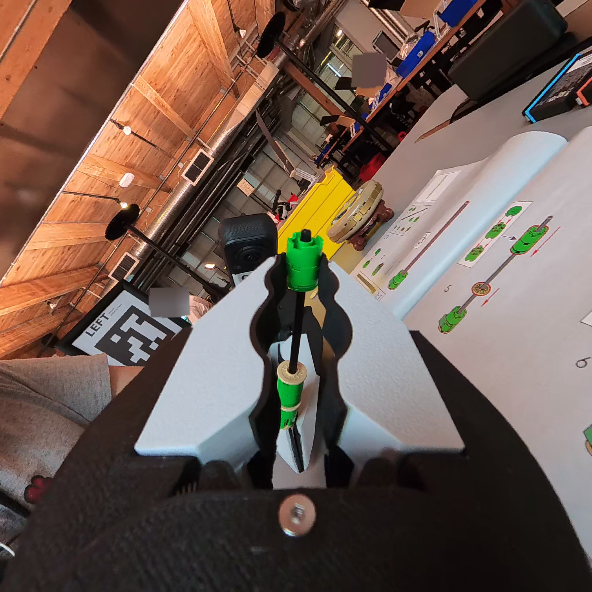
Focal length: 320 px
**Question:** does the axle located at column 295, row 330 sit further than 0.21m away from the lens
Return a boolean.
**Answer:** False

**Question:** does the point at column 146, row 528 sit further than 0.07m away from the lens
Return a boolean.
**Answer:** False

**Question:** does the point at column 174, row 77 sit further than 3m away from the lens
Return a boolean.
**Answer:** True

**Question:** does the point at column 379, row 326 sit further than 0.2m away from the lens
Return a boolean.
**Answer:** False

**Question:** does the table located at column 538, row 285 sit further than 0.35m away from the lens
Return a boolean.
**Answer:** False

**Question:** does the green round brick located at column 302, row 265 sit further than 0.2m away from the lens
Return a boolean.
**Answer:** False

